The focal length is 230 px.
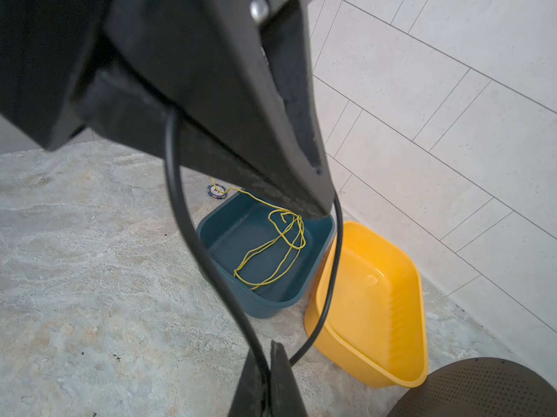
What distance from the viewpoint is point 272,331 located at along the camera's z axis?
1.032 ft

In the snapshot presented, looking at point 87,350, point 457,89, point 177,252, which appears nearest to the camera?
point 87,350

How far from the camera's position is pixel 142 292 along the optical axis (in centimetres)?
28.3

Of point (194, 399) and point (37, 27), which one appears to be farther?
point (194, 399)

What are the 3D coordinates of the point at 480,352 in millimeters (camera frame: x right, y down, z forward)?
(380, 256, 447)

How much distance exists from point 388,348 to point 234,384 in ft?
0.796

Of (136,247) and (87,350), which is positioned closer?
(87,350)

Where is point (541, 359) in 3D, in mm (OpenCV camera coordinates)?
(530, 286, 483)

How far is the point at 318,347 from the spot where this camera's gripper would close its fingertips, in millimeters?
257

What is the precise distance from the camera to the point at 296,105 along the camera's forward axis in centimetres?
8.8

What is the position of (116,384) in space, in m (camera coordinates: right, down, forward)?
(-0.162, 0.165, 0.215)

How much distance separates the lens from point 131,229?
1.100ft

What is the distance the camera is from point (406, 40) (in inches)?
18.47

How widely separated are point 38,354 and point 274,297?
0.265m

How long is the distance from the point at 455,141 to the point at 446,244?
204 mm

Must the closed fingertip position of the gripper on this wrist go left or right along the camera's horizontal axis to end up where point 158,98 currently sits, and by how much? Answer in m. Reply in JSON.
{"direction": "left", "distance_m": 0.021}

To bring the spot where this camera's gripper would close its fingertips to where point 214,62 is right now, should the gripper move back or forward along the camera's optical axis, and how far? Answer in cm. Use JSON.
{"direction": "back", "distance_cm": 4.7}

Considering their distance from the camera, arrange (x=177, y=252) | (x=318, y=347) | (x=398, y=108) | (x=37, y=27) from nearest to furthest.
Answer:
(x=37, y=27), (x=318, y=347), (x=177, y=252), (x=398, y=108)

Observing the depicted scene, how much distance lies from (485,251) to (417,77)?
0.347 m

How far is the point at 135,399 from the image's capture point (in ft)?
0.700

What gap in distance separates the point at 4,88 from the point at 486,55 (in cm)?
57.7

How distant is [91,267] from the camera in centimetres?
28.0

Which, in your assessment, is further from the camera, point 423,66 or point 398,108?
point 398,108

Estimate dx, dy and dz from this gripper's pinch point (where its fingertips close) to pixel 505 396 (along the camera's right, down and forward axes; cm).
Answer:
(19.5, 9.0, 10.6)

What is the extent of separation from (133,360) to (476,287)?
64.3 cm

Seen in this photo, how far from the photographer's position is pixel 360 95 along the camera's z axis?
0.539 meters

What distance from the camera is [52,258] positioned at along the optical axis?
269 millimetres
